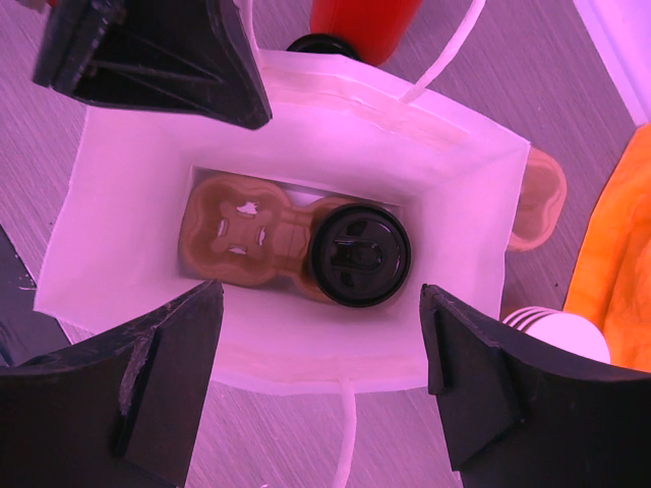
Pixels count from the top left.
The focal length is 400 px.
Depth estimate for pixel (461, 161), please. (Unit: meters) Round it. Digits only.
0.24
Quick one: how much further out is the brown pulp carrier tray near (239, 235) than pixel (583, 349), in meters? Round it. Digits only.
0.09
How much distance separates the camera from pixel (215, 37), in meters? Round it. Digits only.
0.13
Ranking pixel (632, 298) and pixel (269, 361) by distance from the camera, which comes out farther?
pixel (632, 298)
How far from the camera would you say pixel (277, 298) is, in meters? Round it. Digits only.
0.38
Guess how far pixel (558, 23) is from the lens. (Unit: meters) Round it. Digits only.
0.48
